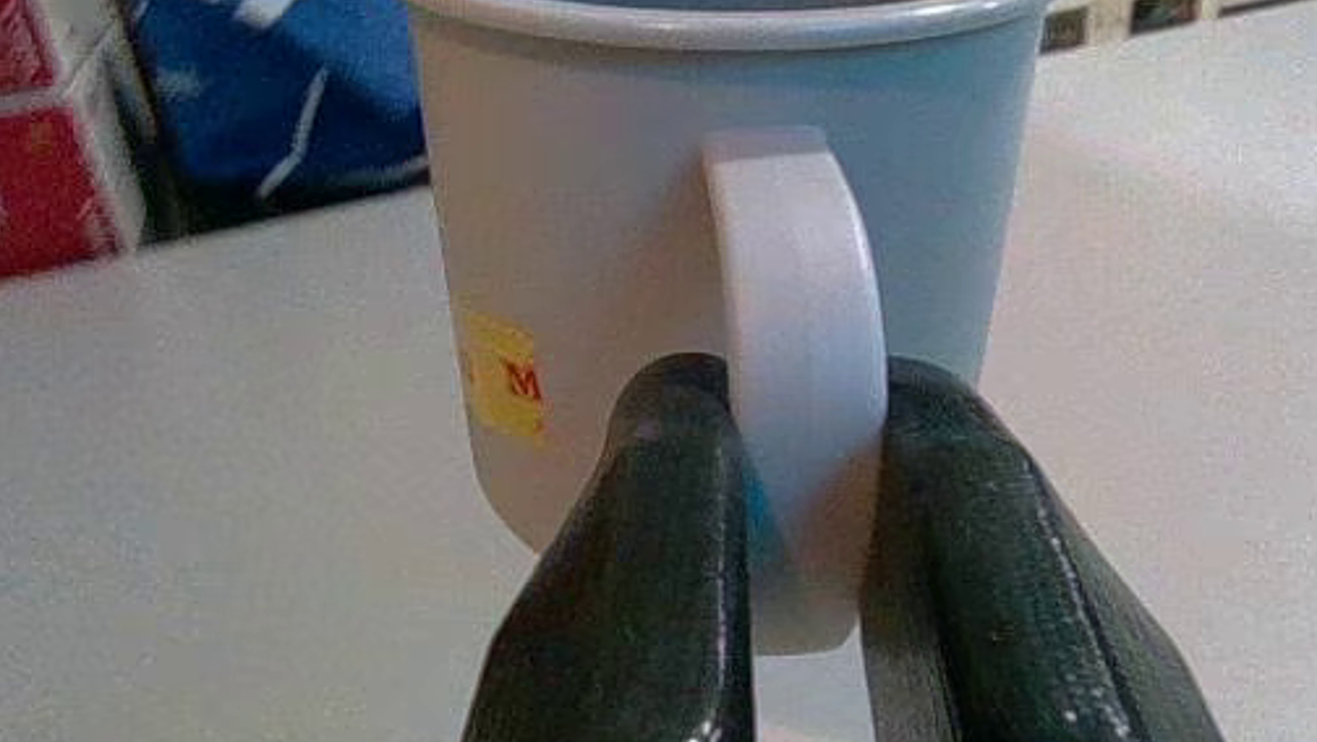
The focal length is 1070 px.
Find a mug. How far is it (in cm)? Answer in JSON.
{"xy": [727, 108], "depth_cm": 10.4}
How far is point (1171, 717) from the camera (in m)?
0.061
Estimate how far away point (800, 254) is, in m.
0.088
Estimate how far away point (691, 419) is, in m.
0.085
